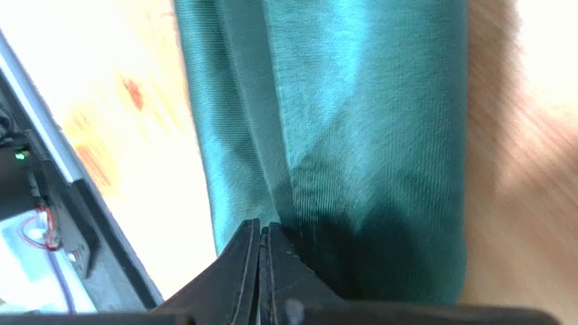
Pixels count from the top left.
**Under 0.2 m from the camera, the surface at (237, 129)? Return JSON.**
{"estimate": true}

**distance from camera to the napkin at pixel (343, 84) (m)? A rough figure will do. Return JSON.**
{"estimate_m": 0.11}

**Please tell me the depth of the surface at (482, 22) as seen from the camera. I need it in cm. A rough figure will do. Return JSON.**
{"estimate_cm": 10}

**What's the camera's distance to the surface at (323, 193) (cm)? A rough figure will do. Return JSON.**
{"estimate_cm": 12}

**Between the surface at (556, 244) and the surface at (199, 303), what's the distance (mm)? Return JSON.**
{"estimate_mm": 75}

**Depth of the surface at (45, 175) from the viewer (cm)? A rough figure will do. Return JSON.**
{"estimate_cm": 35}

